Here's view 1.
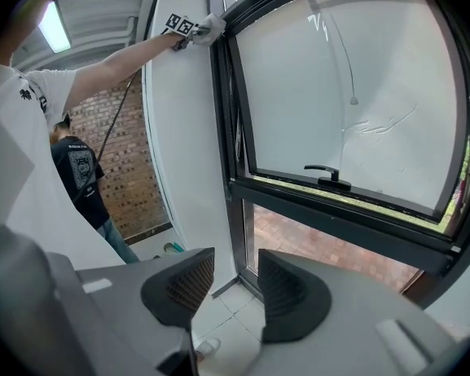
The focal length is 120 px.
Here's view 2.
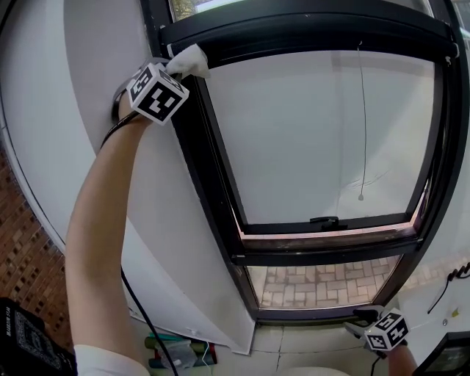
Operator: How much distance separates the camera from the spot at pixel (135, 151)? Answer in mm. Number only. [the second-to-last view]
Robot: 1163
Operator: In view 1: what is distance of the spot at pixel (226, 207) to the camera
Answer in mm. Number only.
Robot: 638
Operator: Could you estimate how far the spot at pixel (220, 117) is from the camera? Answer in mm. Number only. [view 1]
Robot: 463
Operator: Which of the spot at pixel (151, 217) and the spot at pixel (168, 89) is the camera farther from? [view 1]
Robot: spot at pixel (151, 217)
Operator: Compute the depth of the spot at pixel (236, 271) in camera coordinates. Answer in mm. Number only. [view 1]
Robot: 829
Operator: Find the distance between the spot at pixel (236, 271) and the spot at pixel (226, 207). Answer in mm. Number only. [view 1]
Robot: 568
